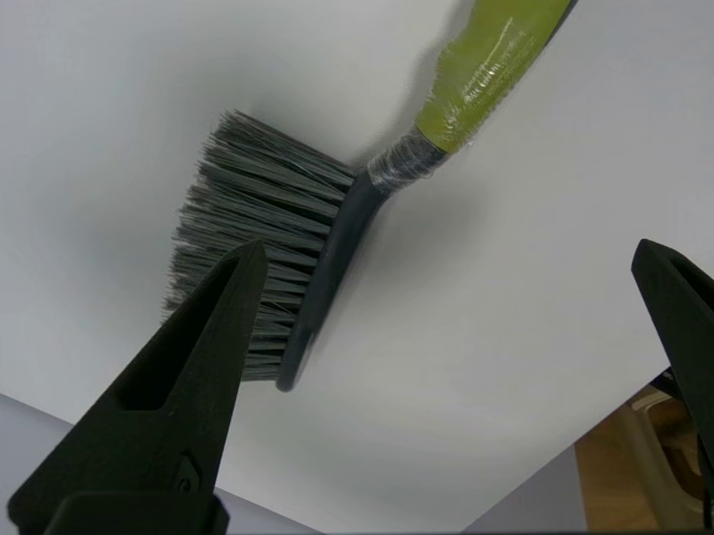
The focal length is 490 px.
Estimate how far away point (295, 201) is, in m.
0.196
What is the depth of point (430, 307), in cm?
25.8
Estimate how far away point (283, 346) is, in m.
0.225
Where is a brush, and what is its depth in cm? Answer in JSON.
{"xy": [277, 194], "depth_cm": 19.4}
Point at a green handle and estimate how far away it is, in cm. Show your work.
Position in the image: (484, 61)
Edge pixels: (455, 39), (515, 81)
Apparent span = sqrt((515 - 455)^2 + (81 - 39)^2) = 73 px
True span: about 2.6 cm
Distance = focal length * true span / apparent span = 490 * 2.6 / 73 = 17.5 cm
